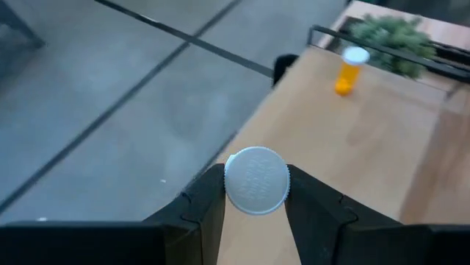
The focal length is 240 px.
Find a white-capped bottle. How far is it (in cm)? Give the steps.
Pixel: (256, 180)
Edges: (257, 146), (257, 215)
Apparent size = 215 − 146 = 69 px
True size ≈ 2.7 cm
Distance from the camera = focal length × true size ÷ apparent size = 240 × 2.7 ÷ 69 = 9.4 cm
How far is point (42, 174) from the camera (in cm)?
146.8
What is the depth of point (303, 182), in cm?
8.5
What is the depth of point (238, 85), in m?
1.65
